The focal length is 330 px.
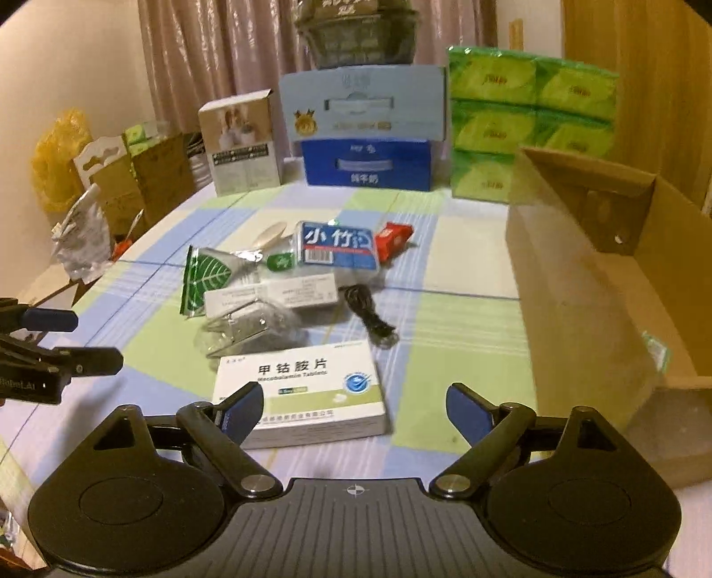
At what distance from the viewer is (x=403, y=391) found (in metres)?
0.25

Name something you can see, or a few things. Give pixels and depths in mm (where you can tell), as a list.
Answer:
- open brown cardboard box (592, 285): 142 mm
- blue-labelled tissue pack (338, 245): 323 mm
- small red packet (392, 236): 373 mm
- white-and-green cardboard tablet box (303, 391): 221 mm
- coiled black cable (370, 316)

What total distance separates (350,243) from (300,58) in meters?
1.36

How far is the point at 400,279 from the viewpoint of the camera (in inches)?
13.85

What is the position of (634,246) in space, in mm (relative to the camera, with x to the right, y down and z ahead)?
(392, -85, 337)

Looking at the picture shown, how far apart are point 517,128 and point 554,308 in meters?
0.34

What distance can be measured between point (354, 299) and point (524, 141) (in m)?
0.36

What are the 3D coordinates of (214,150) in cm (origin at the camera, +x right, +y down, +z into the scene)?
(-26.1, -29.1, 53.0)

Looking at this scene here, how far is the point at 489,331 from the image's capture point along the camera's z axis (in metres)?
0.28

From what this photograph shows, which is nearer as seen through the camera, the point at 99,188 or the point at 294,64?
the point at 99,188

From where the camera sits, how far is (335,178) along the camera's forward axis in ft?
1.83

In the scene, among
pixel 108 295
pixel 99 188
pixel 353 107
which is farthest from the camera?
pixel 99 188

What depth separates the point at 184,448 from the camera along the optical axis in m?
0.08

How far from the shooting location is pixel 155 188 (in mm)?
1063

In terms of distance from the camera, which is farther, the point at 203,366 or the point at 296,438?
the point at 203,366

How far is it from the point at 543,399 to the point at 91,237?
1332 millimetres

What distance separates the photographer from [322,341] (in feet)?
0.97

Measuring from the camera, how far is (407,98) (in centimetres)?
43.0
